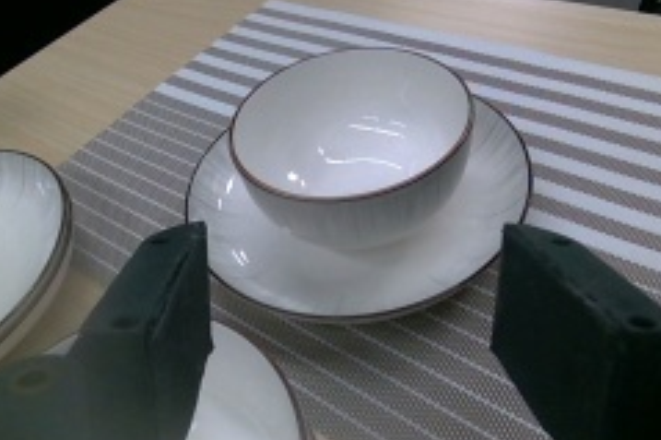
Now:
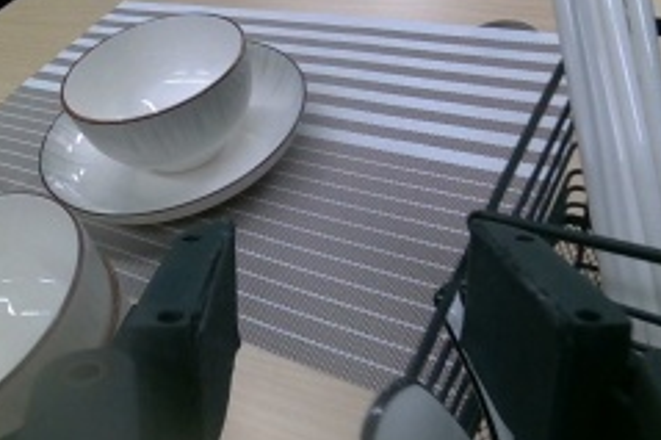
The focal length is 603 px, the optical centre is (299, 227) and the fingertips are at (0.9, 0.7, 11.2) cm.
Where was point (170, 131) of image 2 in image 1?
[372, 215]
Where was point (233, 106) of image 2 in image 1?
[450, 185]
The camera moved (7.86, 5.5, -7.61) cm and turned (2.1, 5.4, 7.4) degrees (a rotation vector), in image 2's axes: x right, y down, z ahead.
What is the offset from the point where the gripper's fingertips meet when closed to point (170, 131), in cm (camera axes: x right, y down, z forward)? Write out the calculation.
Match in image 1: (372, 215)
Lens distortion: small
Without the rotation = (372, 215) rotated by (-2.1, -5.4, -7.4) degrees = (314, 231)
Shift in x = 314 - 170 = 144 px
Pixels from centre = 314 - 299 = 15 px
Depth = (focal length * move right - pixels from centre * move ahead) / shift = (603 * 7.86 - 15 * (-7.61)) / 144 = (4739.58 - (-114.15)) / 144 = 4853.73 / 144 = 33.7 cm
Right of the camera = (x - centre x) * depth / focal length = (170 - 299) * 33.7 / 603 = -7.2 cm
Down from the camera = (y - centre y) * depth / focal length = (131 - 227) * 33.7 / 603 = -5.4 cm
Offset = (right, down, depth) - fingertips = (-7.2, -5.4, 33.7) - (0.9, 0.7, 11.2) = (-8.1, -6.1, 22.5) cm
Is that point where the fingertips would close? no
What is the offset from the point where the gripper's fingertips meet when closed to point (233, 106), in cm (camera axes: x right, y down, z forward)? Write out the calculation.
Match in image 1: (450, 185)
Lens distortion: small
Without the rotation = (450, 185) rotated by (-2.1, -5.4, -7.4) degrees = (386, 193)
Shift in x = 386 - 233 = 153 px
Pixels from centre = 386 - 299 = 87 px
Depth = (focal length * move right - pixels from centre * move ahead) / shift = (603 * 7.86 - 87 * (-7.61)) / 153 = (4739.58 - (-662.07)) / 153 = 5401.65 / 153 = 35.3 cm
Right of the camera = (x - centre x) * depth / focal length = (233 - 299) * 35.3 / 603 = -3.9 cm
Down from the camera = (y - centre y) * depth / focal length = (106 - 227) * 35.3 / 603 = -7.1 cm
Offset = (right, down, depth) - fingertips = (-3.9, -7.1, 35.3) - (0.9, 0.7, 11.2) = (-4.8, -7.8, 24.1) cm
Is that point where the fingertips would close? no
